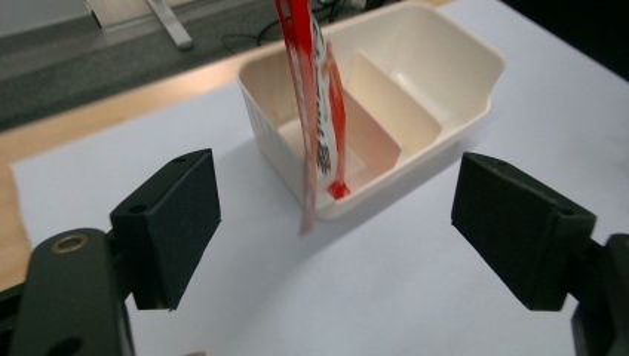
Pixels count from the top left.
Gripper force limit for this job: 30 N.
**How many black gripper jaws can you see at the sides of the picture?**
There are two black gripper jaws.

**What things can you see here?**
I can see a cream container, a red and white packet, black gripper jaws, a white sheet on a wooden table, and some dark cables behind it.

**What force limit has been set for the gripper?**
30 N

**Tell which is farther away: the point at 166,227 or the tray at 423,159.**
The tray at 423,159.

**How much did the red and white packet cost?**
I can't tell the packet's price from the photo.

